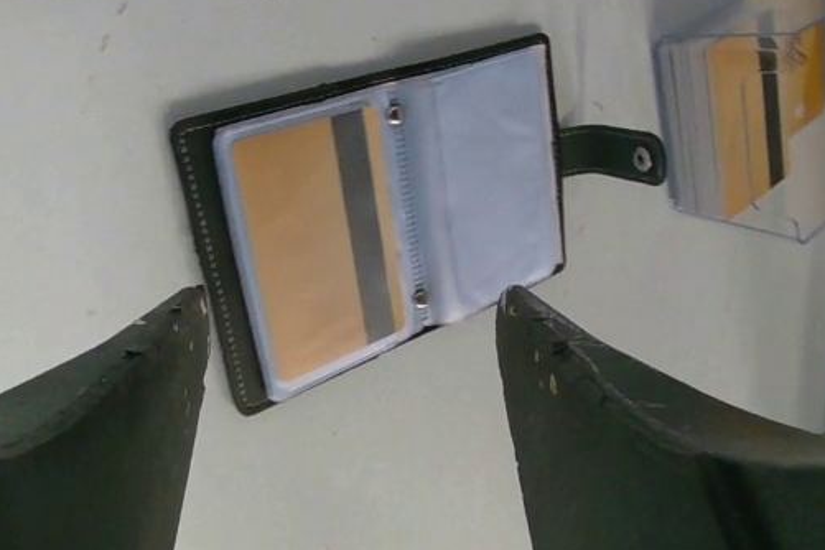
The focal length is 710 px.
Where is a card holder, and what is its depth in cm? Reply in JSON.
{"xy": [374, 181], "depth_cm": 24.6}
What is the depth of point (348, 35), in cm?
23.9
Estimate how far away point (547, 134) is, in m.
0.286
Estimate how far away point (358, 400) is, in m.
0.273
